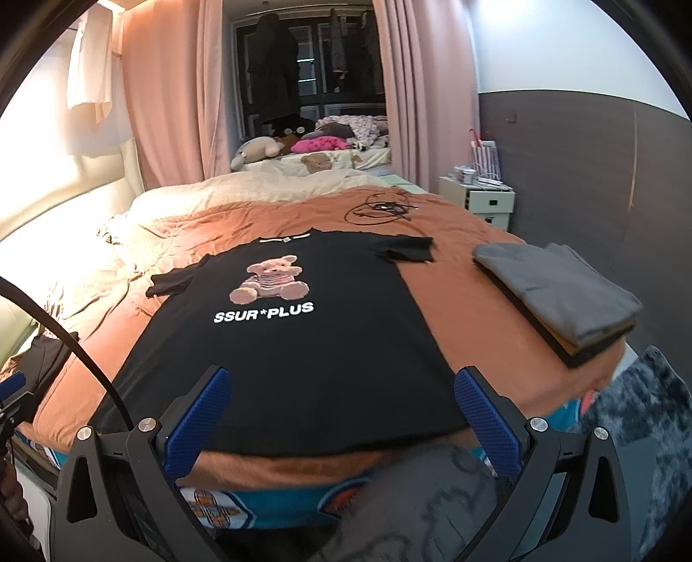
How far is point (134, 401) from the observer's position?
239 mm

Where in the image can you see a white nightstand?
(480,199)

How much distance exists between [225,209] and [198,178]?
72.1 cm

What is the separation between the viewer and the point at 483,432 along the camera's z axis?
0.268 feet

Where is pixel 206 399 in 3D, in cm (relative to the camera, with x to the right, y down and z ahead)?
(-5.1, 4.1, 8.7)

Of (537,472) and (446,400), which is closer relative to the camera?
(537,472)

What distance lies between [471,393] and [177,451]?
0.362 ft

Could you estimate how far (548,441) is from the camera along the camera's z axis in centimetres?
5.6

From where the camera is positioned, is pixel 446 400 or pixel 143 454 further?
pixel 446 400

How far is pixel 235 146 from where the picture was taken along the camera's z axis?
1553 mm

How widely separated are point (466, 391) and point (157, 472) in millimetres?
116

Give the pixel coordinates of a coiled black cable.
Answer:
(381, 210)

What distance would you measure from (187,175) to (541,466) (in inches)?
80.93

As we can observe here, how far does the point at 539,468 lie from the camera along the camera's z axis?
0.047 meters

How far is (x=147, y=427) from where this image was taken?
6.4 cm

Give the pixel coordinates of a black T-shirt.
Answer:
(294,355)

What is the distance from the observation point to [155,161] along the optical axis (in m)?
1.415

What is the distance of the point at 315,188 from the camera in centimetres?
119.3

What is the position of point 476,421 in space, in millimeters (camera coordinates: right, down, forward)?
(54, 52, 89)
